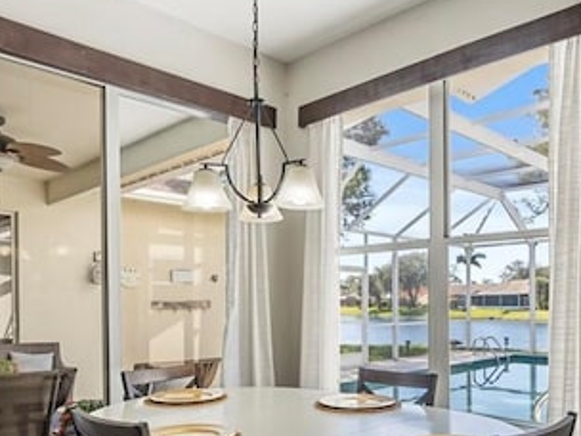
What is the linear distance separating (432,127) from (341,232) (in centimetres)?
91

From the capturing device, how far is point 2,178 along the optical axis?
2.94m

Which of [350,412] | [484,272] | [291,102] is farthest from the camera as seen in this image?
[291,102]

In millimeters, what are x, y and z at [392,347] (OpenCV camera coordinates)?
(669, 841, 3385)

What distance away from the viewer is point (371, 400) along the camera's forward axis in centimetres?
226

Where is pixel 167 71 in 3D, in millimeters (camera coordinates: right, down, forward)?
(-715, -844, 3461)

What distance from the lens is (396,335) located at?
11.0 feet

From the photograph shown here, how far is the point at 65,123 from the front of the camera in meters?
3.19

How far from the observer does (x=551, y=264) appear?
2.41 meters

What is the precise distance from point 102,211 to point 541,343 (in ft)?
8.18

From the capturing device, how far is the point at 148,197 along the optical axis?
11.8 ft

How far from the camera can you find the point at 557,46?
2545 mm

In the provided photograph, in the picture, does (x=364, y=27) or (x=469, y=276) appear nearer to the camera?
(x=469, y=276)

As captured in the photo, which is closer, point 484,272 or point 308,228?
point 484,272

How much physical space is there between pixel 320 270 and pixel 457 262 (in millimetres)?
943

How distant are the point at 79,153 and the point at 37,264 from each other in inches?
26.1

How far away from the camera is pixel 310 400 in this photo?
94.0 inches

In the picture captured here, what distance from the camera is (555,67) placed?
2.53 metres

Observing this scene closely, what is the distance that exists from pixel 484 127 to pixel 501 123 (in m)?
0.11

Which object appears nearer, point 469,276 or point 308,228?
point 469,276

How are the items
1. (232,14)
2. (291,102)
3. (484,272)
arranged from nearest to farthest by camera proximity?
1. (484,272)
2. (232,14)
3. (291,102)

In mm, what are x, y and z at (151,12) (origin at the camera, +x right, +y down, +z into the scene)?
(-785, -1165, 3432)

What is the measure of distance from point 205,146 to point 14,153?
1.24 metres
